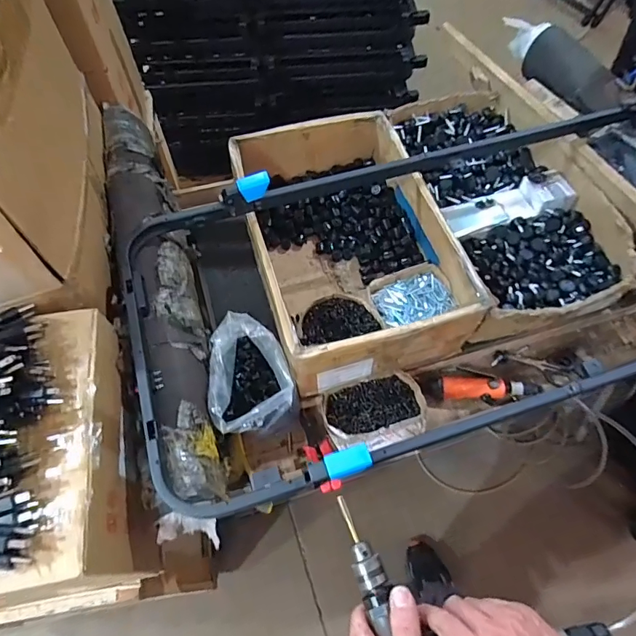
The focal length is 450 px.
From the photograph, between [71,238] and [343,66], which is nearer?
[71,238]

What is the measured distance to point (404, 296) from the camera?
0.874 m

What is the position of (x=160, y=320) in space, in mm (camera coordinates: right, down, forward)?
(-248, 4, 706)

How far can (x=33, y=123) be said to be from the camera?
58.3 cm

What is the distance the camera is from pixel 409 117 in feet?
3.505

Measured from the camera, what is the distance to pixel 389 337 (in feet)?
2.333

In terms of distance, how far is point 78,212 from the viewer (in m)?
0.693

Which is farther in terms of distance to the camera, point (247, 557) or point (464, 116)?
point (247, 557)

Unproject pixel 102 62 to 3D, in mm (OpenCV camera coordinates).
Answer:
(-447, -530, 932)

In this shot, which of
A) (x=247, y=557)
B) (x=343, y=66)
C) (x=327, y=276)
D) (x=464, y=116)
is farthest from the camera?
(x=343, y=66)

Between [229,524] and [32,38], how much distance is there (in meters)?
1.203

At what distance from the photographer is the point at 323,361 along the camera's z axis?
71.1 cm

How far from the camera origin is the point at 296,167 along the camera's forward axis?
3.380 ft

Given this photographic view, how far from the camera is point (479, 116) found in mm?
1104

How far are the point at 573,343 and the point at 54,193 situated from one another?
0.982 metres

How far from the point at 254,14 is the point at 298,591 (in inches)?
67.91

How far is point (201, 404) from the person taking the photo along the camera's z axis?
0.683 metres

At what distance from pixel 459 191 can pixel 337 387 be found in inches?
21.12

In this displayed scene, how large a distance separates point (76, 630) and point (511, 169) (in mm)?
1596

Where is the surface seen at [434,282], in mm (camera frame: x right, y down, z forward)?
(226, -68, 871)

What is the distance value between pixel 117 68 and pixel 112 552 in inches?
39.01

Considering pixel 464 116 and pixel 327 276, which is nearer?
pixel 327 276

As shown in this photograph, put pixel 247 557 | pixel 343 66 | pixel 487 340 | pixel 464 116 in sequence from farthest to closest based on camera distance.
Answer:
pixel 343 66 > pixel 247 557 > pixel 464 116 > pixel 487 340
